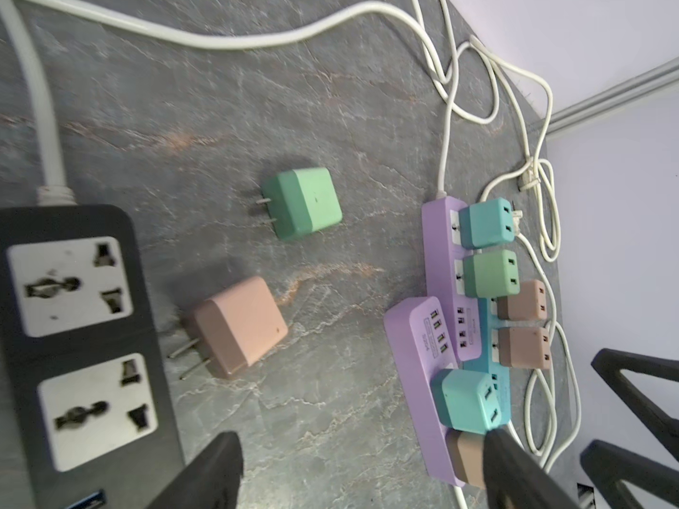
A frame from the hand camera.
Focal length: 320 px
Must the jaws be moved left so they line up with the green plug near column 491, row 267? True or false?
False.
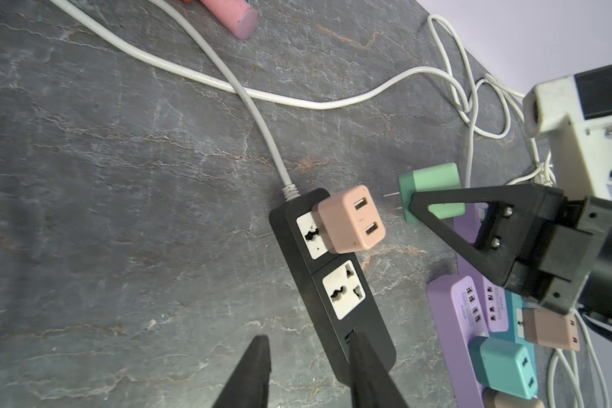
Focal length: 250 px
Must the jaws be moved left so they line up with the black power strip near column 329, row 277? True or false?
False.
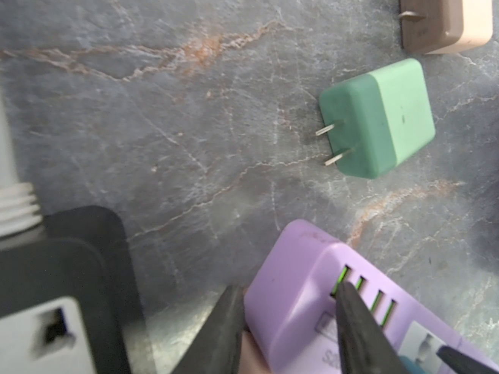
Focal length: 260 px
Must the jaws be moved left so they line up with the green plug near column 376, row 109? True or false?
False.
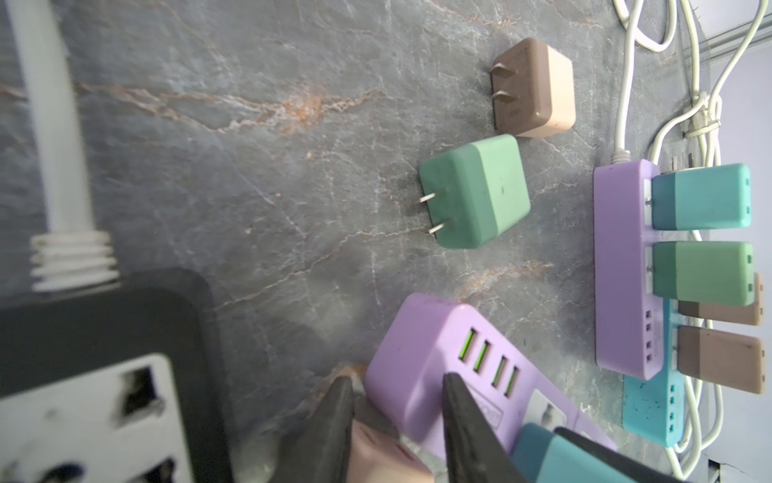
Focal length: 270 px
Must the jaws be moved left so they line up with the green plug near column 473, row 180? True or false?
False.
